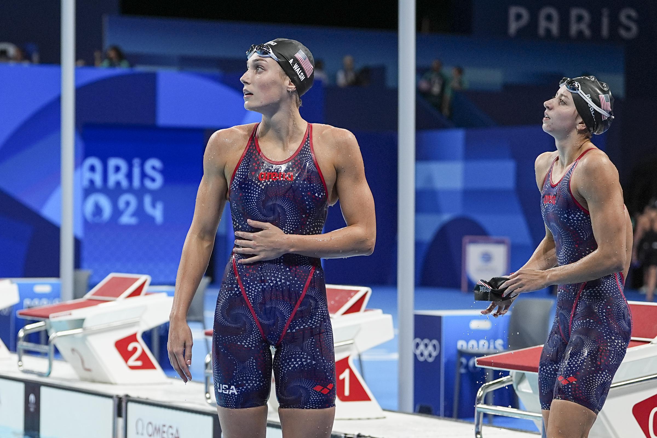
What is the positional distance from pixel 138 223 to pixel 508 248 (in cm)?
729

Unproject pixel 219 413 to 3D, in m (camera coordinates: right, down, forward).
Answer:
(-0.29, 0.52, 4.73)

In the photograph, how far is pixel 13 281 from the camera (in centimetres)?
1603

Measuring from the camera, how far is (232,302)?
183 inches

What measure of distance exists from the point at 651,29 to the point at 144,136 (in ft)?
58.8

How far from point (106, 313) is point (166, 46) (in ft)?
72.2

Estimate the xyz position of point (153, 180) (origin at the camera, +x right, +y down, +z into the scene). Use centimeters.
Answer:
(-234, -52, 2377)

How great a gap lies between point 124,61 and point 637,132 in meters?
11.4

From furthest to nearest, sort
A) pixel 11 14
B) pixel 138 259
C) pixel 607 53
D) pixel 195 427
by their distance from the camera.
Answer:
pixel 607 53 > pixel 11 14 > pixel 138 259 > pixel 195 427

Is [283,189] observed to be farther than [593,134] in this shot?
No

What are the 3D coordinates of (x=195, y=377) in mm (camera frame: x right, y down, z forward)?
(-1134, 1356, 15172)

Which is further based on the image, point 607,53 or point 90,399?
point 607,53

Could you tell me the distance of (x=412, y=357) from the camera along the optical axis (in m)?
10.1

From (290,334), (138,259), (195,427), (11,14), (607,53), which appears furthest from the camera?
(607,53)

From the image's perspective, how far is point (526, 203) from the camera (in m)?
29.4

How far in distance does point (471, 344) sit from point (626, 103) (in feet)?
70.4

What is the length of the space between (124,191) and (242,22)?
41.0ft

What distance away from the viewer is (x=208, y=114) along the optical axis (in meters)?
22.9

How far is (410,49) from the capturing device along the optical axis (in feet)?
32.3

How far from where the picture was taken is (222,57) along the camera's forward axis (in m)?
29.7

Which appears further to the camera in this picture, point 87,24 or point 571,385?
point 87,24

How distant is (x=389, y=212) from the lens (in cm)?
3167

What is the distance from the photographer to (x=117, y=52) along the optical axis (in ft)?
81.1
